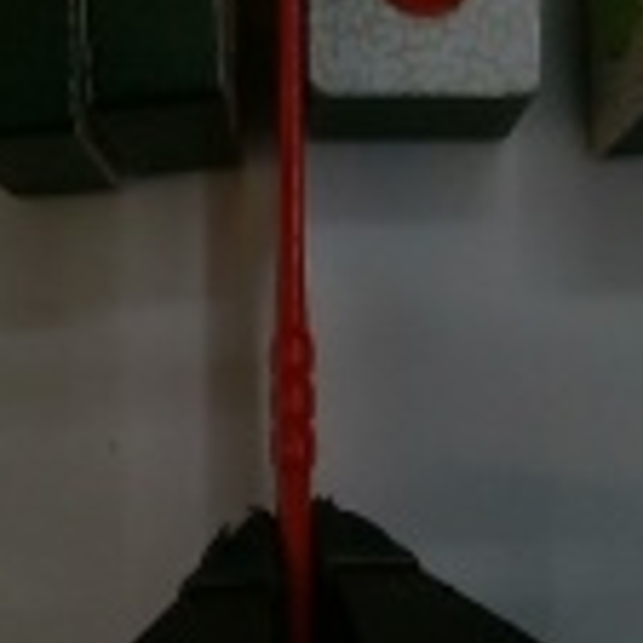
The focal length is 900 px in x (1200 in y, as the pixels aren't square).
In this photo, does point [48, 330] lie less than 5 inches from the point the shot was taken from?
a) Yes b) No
b)
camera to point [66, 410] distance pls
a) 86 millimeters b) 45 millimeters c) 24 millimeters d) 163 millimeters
d)
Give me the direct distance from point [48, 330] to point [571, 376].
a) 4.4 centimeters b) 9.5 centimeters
b)
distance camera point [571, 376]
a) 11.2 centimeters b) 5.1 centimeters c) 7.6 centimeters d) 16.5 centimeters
d)
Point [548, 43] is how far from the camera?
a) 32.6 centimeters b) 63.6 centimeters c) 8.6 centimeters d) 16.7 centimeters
d)
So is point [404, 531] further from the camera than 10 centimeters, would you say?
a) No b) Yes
b)
